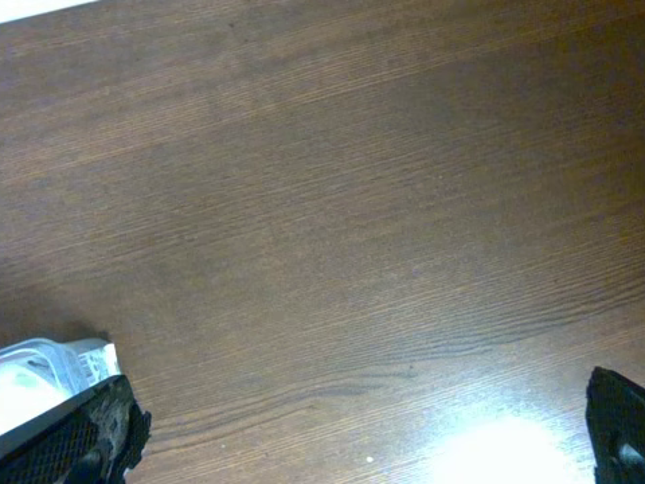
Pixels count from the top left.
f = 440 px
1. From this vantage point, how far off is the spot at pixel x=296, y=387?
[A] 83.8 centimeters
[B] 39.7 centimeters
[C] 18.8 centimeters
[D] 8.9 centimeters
B
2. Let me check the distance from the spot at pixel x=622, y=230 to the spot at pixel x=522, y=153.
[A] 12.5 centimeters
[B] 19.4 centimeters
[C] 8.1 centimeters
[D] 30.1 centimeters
A
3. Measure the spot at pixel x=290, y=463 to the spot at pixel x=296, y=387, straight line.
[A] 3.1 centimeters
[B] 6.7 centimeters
B
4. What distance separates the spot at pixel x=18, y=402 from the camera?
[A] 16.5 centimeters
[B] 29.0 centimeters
B
